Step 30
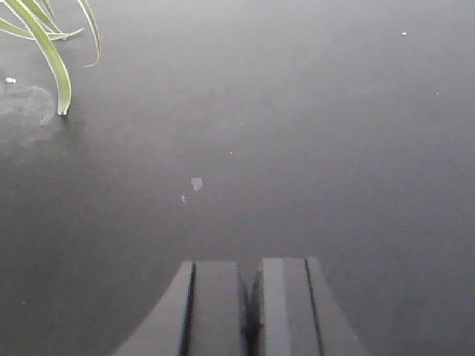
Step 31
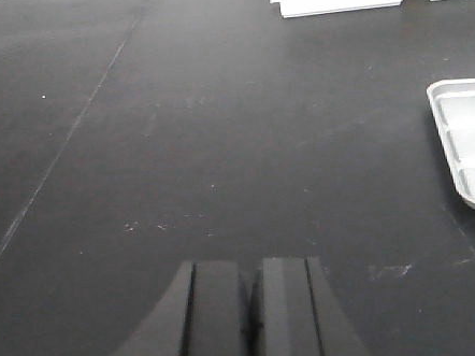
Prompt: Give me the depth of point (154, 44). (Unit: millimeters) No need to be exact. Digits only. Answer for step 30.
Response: 572

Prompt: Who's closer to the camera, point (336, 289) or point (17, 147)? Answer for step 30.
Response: point (336, 289)

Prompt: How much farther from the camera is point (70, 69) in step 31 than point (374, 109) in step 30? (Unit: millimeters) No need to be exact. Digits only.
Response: 146

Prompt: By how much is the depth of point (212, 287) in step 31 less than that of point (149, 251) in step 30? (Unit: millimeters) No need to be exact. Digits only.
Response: 211

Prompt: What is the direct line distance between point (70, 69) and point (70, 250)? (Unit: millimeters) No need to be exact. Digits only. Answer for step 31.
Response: 280

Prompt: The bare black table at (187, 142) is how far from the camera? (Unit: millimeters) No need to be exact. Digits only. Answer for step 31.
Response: 406

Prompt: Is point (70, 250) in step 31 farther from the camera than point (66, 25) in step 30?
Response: no

